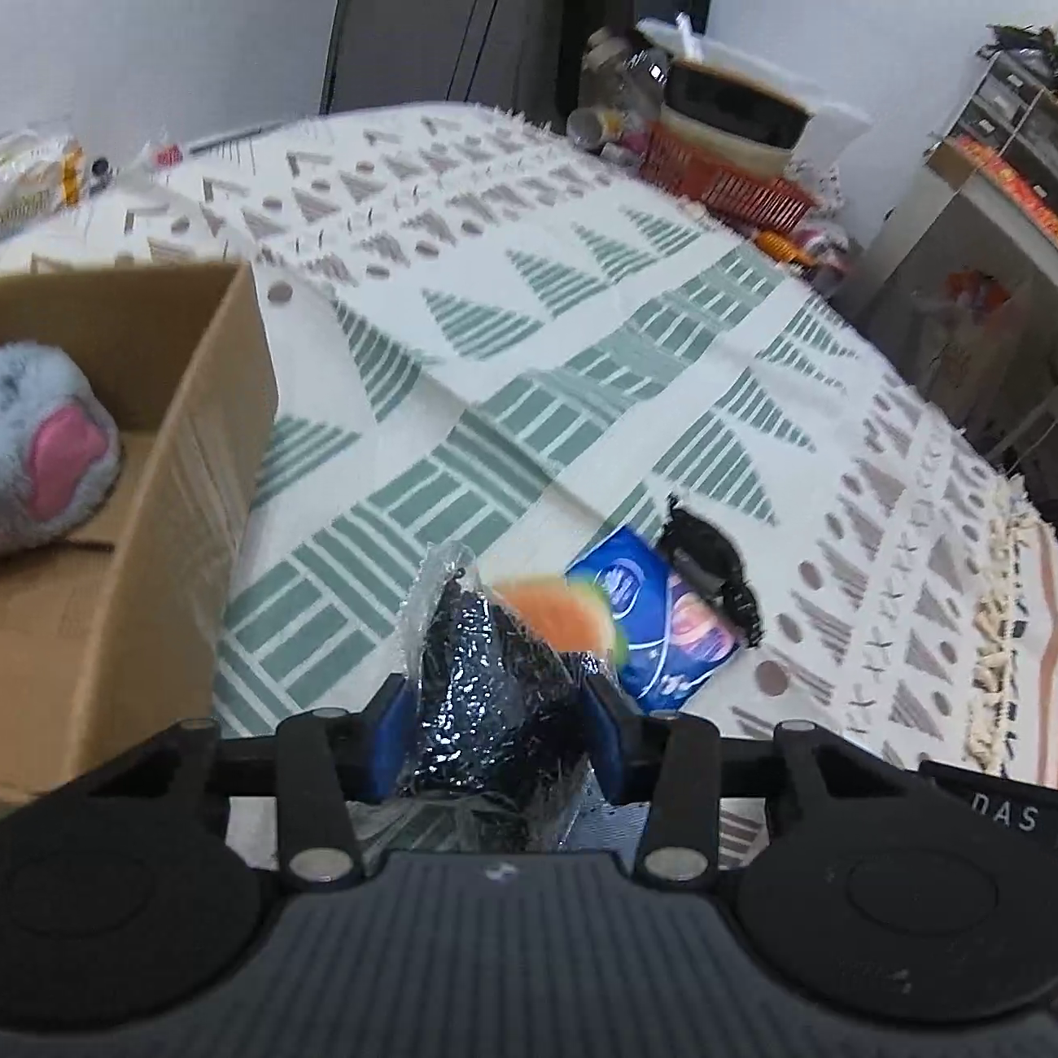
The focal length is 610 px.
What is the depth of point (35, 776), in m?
0.16
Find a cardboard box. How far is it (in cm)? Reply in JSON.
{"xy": [1, 681], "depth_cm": 17.0}
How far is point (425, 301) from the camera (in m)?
0.34
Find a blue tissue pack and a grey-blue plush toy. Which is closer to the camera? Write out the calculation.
Blue tissue pack: pixel (675, 640), depth ≈ 22.1 cm
Grey-blue plush toy: pixel (19, 449), depth ≈ 16.4 cm
Compare the depths: 16.4 < 22.1
Closer: grey-blue plush toy
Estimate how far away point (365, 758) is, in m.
0.09
